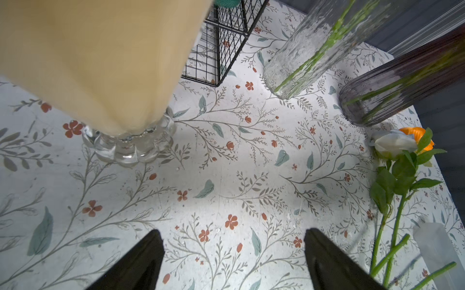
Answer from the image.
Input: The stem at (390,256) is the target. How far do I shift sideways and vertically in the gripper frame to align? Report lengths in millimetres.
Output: 268 millimetres right, then 195 millimetres down.
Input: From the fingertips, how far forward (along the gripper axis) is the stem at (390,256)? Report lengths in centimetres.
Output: 10.3 centimetres.
